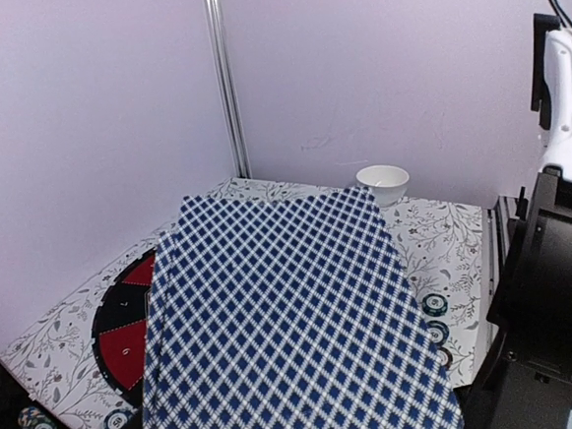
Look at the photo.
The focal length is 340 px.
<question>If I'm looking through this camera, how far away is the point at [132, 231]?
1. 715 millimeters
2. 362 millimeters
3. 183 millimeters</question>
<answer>1</answer>
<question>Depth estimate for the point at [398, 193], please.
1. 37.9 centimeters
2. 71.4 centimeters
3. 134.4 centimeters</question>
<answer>2</answer>
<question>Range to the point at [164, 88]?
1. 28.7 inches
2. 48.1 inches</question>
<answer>1</answer>
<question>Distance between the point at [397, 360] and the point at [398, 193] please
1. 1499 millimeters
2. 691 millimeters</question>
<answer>2</answer>
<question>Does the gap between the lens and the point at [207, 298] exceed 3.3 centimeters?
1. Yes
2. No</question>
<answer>1</answer>
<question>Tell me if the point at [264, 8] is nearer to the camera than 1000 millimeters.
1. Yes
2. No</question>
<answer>1</answer>
